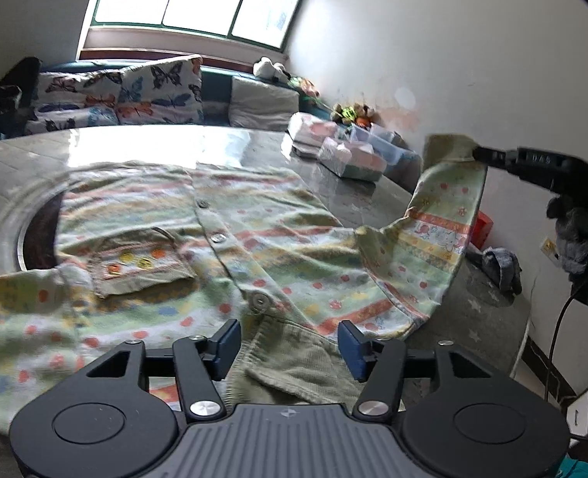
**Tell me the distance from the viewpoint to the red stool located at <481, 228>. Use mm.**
1279 mm

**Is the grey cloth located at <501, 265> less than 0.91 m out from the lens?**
Yes

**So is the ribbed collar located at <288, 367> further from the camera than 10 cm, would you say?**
Yes

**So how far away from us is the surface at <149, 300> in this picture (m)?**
0.187 m

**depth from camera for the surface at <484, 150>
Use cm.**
26.1 cm

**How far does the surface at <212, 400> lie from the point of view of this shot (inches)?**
2.5 in

